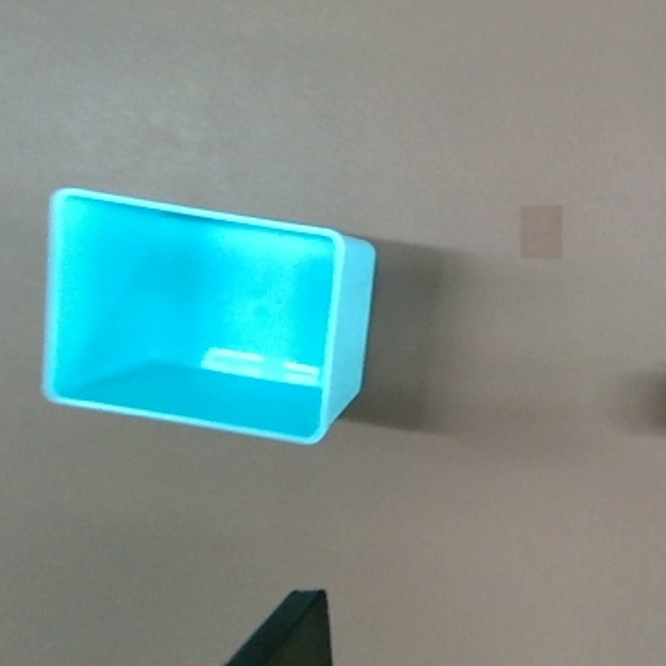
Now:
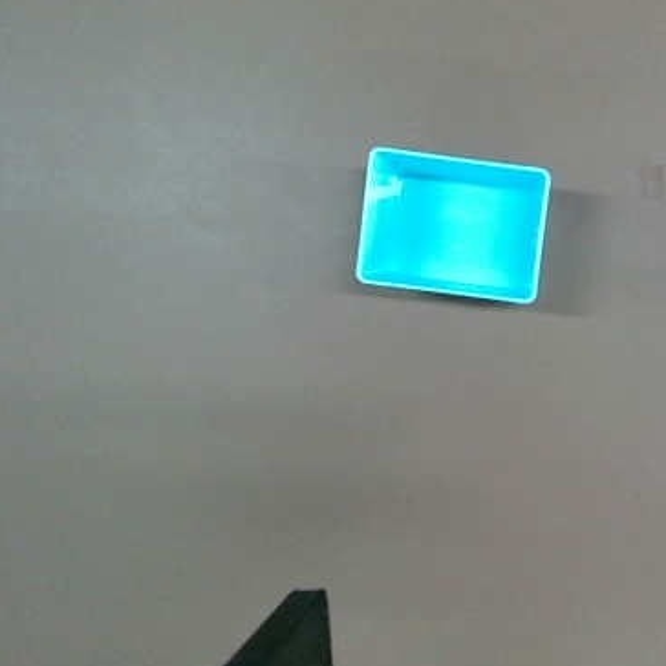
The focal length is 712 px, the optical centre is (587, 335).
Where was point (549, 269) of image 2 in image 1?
[382, 364]
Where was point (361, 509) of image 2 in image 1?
out of view
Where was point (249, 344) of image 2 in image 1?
out of view
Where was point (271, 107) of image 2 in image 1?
out of view
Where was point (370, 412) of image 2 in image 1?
[125, 561]
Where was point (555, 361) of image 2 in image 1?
[392, 499]
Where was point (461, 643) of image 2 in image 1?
out of view
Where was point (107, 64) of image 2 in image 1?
out of view
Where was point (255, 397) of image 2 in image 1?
out of view
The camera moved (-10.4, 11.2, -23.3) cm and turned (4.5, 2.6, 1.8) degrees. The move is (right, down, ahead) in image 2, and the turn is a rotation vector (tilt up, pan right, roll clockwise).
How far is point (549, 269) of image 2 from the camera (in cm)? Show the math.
In image 1: (382, 364)
Lens distortion: small
Corrected for the turn = (382, 364) rotated by (-4.5, -2.6, -1.8) degrees = (347, 428)
Disparity in x = 347 − 549 = -202 px
Pixels from centre = 347 − 587 = -240 px
Depth = (focal length × move right − pixels from centre × move ahead) / disparity = (712 × (-10.4) − (-240) × (-23.3)) / (-202) = (-7404.8 − 5592) / (-202) = -12996.8 / (-202) = 64.3 cm
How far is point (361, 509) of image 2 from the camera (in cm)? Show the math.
In image 1: out of view, so can't triangulate
Depth ≈ 64.8 cm
